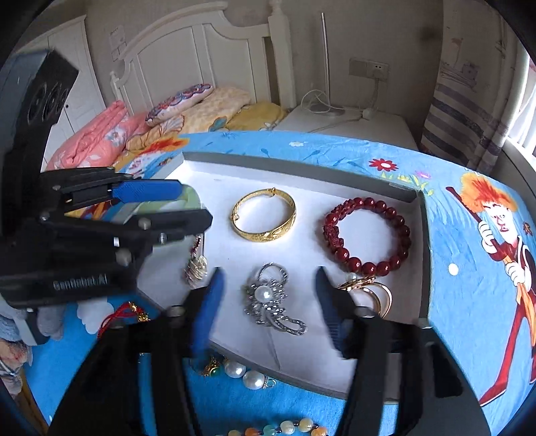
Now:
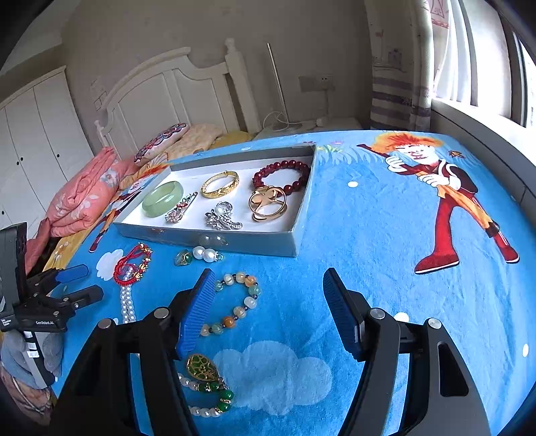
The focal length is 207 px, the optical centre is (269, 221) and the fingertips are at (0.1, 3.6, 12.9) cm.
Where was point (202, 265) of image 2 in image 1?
[239, 389]
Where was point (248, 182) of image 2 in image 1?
[312, 222]
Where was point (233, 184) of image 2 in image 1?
[289, 224]
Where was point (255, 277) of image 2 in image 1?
[328, 428]
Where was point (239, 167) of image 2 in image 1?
[294, 185]
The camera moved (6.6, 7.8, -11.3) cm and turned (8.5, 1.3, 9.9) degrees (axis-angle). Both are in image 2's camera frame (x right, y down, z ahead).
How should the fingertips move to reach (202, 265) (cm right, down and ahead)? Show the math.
Match in image 1: (239, 389)
Lens distortion: too large to triangulate
Depth by eye ~ 19.8 cm
Right of the camera ~ -6.7 cm
Down from the camera ~ 4.4 cm
From the fingertips = (right, down, depth) - fingertips = (-6.7, 4.4, 19.8) - (0.1, 3.6, 12.9) = (-6.8, 0.8, 6.9) cm
Between the fingers? no
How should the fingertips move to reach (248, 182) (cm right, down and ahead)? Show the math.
Match in image 1: (312, 222)
Lens distortion: small
With the camera's turn undone = (312, 222) rotated by (-8.5, -1.3, -9.9) degrees = (310, 246)
Shift in y = 246 - 182 = 64 px
Pixels from centre = 246 - 221 = 25 px
Depth = (focal length * move down - pixels from centre * move ahead) / shift = (207 * 7.8 - 25 * (-11.3)) / 64 = (1614.6 - (-282.5)) / 64 = 1897.1 / 64 = 29.6 cm
Right of the camera ~ -3.1 cm
Down from the camera ~ -5.7 cm
From the fingertips = (right, down, depth) - fingertips = (-3.1, -5.7, 29.6) - (0.1, 3.6, 12.9) = (-3.2, -9.3, 16.7) cm
Between the fingers? no
